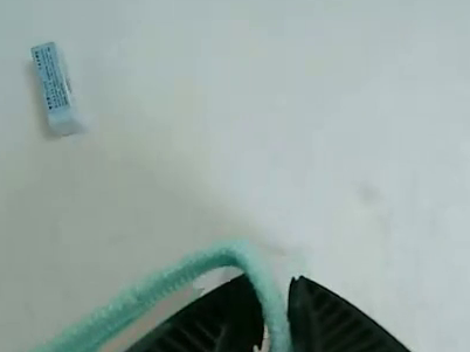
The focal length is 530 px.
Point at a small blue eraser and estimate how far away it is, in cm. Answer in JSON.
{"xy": [54, 88], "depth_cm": 33.7}
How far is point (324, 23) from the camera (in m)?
0.359
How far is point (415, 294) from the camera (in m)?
0.318
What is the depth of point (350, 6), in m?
0.362
